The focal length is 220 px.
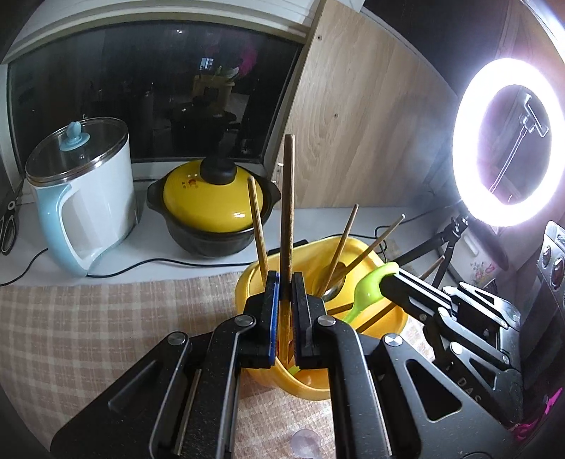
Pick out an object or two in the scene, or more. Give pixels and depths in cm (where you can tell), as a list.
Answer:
- metal spoon (334,282): 21.5 cm
- yellow-lidded black pot (215,208): 25.5 cm
- lit ring light (509,141)
- yellow holder (388,325): 16.5 cm
- long brown wooden stick (288,198)
- dark window (141,88)

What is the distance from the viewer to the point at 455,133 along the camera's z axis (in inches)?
7.27

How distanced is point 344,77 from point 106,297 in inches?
19.36

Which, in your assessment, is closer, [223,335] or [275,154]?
[223,335]

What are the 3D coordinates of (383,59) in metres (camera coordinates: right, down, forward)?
(0.190, -0.310, 0.290)

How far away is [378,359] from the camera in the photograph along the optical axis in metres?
0.060

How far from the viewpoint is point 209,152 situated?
433mm

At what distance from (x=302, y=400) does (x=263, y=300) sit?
21.4 centimetres

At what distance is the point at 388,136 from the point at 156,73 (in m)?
0.492

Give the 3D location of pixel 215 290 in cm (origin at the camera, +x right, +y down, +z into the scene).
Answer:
(-9.0, 9.0, 27.4)

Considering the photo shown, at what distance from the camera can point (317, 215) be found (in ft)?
1.549

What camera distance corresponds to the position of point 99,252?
21.9 centimetres

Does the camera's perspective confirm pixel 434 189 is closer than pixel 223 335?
No

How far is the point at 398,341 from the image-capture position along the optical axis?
0.197ft

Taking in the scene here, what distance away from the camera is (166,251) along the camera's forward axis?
0.288 m

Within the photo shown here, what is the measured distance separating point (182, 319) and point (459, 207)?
423 millimetres

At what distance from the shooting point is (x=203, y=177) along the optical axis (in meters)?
0.264
